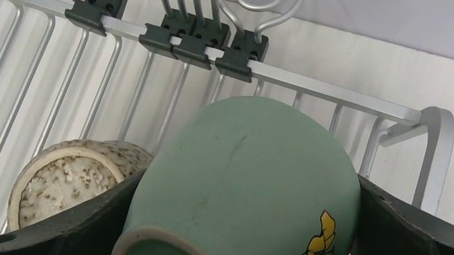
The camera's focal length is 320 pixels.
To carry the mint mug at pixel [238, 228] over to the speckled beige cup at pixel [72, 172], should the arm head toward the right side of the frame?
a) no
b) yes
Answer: a
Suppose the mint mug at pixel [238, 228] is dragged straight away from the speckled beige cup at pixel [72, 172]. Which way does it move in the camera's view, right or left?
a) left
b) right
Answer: b
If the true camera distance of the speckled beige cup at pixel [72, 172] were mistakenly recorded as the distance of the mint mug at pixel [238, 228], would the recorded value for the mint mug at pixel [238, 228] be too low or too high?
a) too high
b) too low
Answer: a
